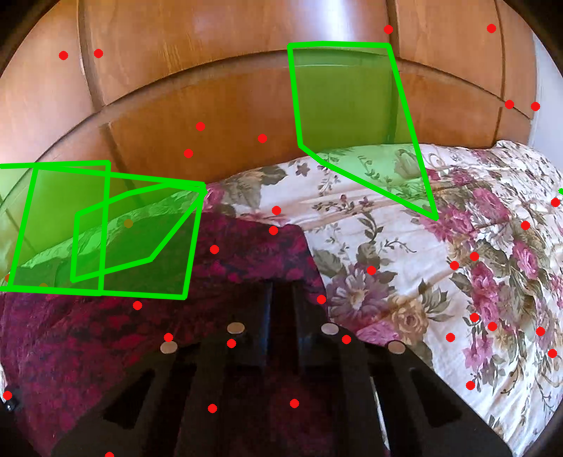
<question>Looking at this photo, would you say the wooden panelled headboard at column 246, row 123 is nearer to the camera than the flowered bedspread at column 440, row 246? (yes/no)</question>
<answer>No.</answer>
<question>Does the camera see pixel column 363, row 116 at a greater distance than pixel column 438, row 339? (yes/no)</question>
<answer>Yes.</answer>
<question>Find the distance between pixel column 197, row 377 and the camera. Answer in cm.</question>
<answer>4.9</answer>
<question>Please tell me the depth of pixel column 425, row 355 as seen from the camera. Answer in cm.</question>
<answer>8.8</answer>
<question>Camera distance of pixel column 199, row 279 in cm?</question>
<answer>11.6</answer>
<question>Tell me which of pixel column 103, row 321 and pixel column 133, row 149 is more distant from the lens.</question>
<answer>pixel column 133, row 149</answer>
